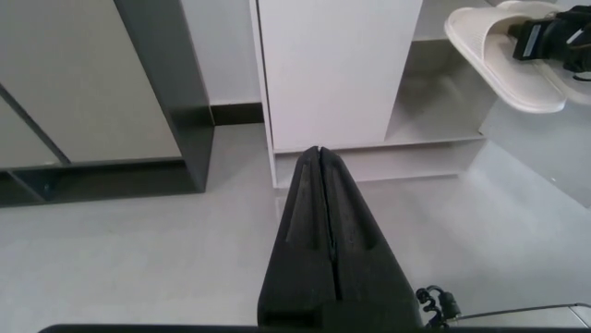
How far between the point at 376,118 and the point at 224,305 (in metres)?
0.448

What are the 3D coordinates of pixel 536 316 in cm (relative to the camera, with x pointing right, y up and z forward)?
(42.6, -25.1, 51.7)

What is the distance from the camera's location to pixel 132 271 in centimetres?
59.6

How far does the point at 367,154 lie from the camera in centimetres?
74.4

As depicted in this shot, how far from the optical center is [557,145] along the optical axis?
478 mm

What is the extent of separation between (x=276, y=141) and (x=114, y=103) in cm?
28.8

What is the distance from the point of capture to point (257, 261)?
607 mm

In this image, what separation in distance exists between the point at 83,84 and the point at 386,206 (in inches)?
24.40

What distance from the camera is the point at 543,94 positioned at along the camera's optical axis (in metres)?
0.326

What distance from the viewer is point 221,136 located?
806 mm

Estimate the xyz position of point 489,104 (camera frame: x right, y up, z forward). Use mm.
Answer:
(386, 132, 583)

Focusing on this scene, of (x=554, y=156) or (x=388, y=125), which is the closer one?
(x=554, y=156)

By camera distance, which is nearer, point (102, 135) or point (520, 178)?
point (102, 135)

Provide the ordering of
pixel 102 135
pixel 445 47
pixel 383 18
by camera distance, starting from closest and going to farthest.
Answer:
pixel 383 18, pixel 102 135, pixel 445 47

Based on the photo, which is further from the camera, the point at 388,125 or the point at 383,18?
the point at 388,125

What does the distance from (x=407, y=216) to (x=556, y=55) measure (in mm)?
417

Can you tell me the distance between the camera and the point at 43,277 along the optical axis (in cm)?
59.1

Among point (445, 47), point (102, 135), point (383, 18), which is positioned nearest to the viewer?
point (383, 18)

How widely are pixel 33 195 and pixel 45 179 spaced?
0.130 feet

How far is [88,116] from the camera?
0.509 metres

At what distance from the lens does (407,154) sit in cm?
74.6

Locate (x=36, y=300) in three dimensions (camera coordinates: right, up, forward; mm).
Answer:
(-487, -242, 565)

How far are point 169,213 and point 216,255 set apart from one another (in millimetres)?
156
